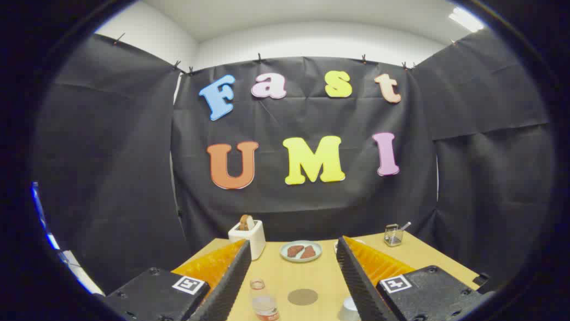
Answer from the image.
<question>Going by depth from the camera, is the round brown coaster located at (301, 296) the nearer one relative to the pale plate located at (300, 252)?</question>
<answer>yes</answer>
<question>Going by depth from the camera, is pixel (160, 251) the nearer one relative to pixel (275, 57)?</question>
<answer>yes</answer>
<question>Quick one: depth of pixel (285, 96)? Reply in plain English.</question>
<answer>From where the picture was taken, pixel (285, 96) is about 110.0 centimeters away.</answer>
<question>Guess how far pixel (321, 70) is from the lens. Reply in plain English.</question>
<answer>Judging by eye, pixel (321, 70) is 112.3 centimeters from the camera.</answer>
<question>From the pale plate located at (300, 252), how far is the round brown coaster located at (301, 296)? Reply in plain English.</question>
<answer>A string stretched from the pale plate located at (300, 252) to the round brown coaster located at (301, 296) would measure 31.2 centimeters.</answer>
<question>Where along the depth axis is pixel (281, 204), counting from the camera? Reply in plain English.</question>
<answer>Seen from the camera, pixel (281, 204) lies at a depth of 98.4 centimeters.</answer>
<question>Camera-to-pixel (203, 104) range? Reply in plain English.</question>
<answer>Pixel (203, 104) sits 110.8 centimeters from the camera.</answer>
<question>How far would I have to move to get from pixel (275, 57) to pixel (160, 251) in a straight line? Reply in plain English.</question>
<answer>The real-world distance between pixel (275, 57) and pixel (160, 251) is approximately 168.1 centimeters.</answer>
